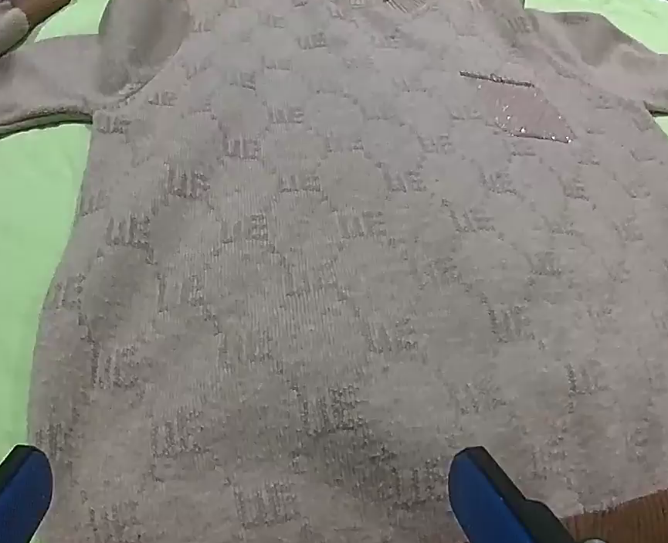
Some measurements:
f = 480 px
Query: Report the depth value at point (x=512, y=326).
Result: About 0.233m
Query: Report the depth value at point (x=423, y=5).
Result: About 0.438m
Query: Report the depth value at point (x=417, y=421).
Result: About 0.206m
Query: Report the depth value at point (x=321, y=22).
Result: About 0.384m
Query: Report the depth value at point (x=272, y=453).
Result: About 0.194m
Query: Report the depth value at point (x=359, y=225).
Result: About 0.241m
